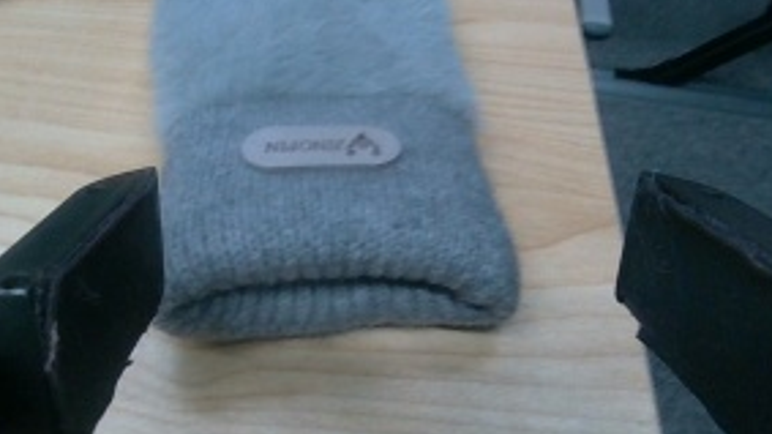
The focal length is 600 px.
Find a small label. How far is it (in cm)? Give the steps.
Position in the image: (282, 146)
Opposite edges: (244, 147), (399, 147)
Span in the image = 399 − 244 = 155 px
Real span ≈ 3.7 cm
Depth = focal length × real span / span in the image = 600 × 3.7 / 155 = 14.3 cm
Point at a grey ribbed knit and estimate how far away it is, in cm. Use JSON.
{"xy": [301, 39], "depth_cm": 17.3}
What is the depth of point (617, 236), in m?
0.162
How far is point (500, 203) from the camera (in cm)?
17.1
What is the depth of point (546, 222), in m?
0.165
